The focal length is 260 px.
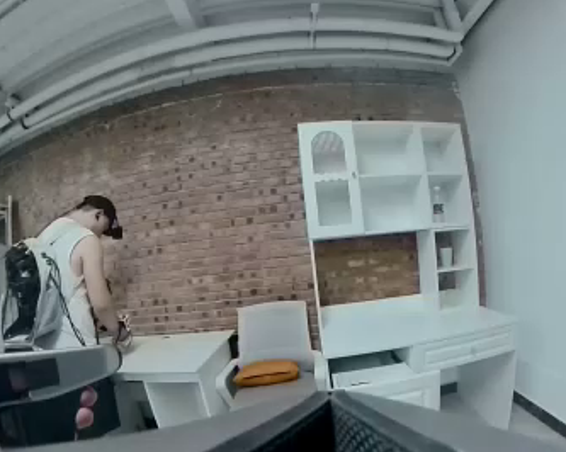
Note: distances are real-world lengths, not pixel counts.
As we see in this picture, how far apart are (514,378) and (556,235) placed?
79.7cm

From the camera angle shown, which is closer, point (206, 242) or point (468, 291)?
point (468, 291)

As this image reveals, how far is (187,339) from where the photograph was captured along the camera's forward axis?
4.943ft

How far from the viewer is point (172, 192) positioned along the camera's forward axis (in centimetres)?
179.1

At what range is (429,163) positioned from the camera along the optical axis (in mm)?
1508

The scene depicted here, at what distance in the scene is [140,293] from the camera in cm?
173.7

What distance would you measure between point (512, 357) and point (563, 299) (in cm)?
41.1

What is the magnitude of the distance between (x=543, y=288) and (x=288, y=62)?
6.995 feet

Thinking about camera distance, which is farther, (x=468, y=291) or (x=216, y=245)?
(x=216, y=245)

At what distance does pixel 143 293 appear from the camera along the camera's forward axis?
1735 mm

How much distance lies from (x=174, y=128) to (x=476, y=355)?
2.340 meters

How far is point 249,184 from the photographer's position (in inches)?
68.69

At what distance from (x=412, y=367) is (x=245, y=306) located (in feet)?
3.604

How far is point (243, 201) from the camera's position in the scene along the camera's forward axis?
1.734 m

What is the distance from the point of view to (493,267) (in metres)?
1.386

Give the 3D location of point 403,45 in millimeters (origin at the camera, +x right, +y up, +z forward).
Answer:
(748, 1254, 1474)

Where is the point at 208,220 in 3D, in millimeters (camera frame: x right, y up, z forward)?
(-501, 46, 1743)

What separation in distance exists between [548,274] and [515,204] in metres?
0.469

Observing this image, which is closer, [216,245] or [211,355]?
[211,355]

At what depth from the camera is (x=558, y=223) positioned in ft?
2.847

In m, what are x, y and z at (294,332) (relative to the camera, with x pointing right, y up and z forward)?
(0.062, -0.653, 1.501)
